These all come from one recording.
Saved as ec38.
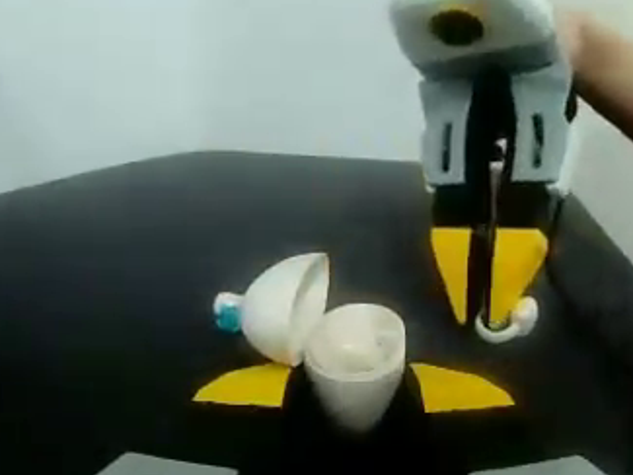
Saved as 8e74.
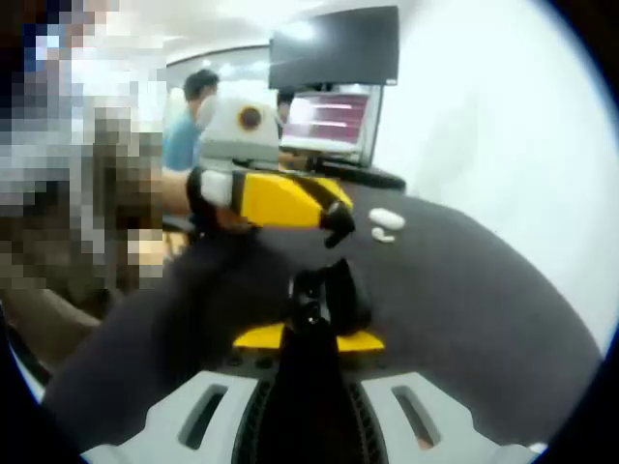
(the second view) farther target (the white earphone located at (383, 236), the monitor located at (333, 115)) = monitor
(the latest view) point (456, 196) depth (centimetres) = 71.7
